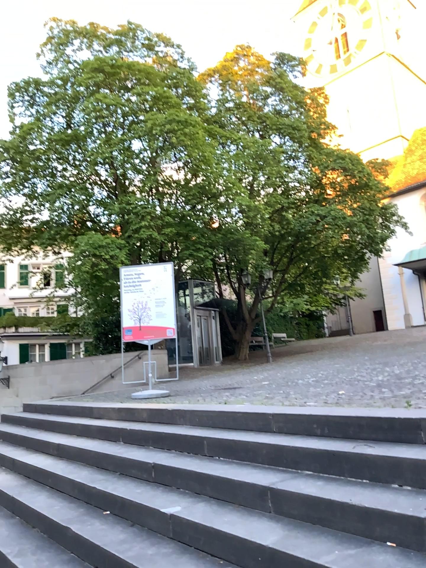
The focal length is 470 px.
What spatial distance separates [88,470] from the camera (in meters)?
4.16

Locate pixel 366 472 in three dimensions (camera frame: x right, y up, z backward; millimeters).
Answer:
(827, -1046, -2531)

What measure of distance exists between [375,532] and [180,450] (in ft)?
6.85

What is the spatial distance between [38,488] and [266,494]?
2602mm

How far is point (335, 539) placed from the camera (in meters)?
2.14

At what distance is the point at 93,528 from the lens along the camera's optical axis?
122 inches

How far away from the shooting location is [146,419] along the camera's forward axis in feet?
15.8

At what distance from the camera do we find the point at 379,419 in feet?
9.18

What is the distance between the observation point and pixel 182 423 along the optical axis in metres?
4.29

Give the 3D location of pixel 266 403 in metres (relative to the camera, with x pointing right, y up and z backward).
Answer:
(0.46, -1.06, -3.96)

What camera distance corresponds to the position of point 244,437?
3.36 metres

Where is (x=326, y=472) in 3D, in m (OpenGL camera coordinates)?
(0.66, -1.13, -2.72)

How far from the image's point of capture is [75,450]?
15.3ft

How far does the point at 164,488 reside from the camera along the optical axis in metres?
3.32
